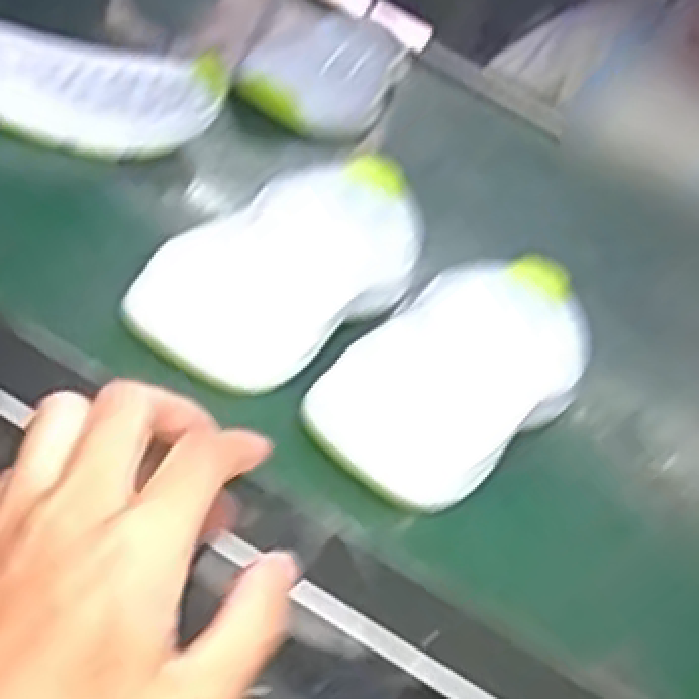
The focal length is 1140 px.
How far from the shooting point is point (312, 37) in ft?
2.70

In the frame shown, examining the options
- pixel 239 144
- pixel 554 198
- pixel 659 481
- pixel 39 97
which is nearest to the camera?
pixel 659 481

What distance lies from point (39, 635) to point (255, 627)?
0.06 metres

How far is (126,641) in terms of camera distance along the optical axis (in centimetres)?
28.5

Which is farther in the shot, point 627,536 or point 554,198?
point 554,198

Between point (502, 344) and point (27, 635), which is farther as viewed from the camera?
point (502, 344)

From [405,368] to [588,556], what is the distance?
106 millimetres

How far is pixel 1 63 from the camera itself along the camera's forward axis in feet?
1.93

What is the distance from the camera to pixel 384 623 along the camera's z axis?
0.35 metres

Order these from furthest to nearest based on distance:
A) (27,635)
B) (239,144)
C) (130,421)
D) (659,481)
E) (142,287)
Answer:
1. (239,144)
2. (659,481)
3. (142,287)
4. (130,421)
5. (27,635)

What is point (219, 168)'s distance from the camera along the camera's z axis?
25.42 inches

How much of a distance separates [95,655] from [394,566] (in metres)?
0.13

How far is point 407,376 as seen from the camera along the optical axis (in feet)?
1.55

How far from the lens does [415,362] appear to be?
48.3 cm

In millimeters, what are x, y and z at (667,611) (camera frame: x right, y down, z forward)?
(124, 102, 440)

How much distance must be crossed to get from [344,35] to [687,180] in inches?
26.32

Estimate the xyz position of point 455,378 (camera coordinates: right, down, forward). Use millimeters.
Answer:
(46, 13, 492)

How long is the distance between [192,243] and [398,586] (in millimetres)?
186

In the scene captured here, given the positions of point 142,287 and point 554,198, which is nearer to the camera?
point 142,287

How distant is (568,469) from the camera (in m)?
0.49

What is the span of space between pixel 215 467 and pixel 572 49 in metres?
1.20

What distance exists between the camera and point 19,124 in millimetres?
555

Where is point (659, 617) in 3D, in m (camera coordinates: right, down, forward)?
(0.119, 0.103, 0.434)
